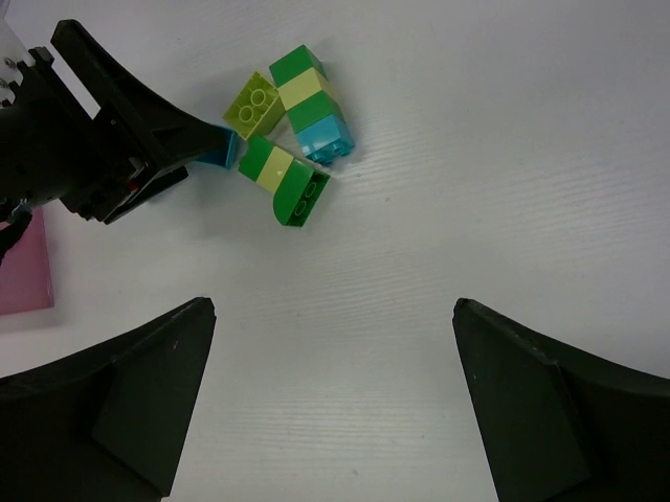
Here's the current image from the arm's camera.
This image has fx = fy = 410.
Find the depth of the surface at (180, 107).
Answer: approx. 373 millimetres
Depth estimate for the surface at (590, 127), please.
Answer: approx. 258 millimetres
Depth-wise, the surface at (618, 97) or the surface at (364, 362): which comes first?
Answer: the surface at (618, 97)
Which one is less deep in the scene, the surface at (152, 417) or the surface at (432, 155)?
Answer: the surface at (152, 417)
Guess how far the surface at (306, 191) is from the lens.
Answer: approx. 303 millimetres
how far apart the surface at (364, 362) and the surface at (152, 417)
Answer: approx. 226 millimetres
